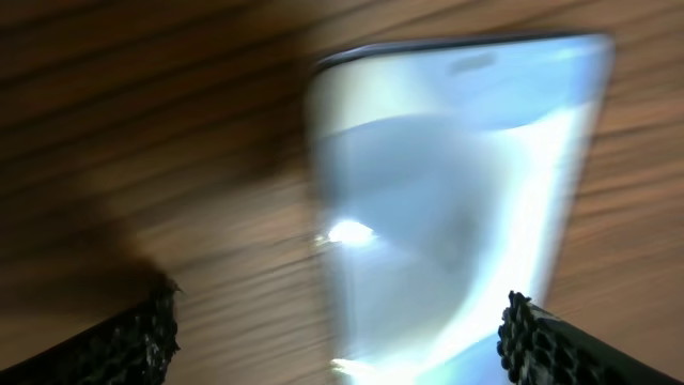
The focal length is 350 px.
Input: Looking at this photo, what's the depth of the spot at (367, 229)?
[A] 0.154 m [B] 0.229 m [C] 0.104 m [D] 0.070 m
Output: C
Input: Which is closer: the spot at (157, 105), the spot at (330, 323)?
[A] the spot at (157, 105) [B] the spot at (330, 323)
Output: A
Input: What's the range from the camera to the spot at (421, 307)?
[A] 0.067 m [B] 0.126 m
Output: B
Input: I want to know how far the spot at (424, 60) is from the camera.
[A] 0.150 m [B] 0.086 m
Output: B
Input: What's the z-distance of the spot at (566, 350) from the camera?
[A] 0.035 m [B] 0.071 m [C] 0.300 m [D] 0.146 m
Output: B
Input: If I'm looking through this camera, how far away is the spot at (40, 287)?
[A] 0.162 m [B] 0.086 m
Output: B
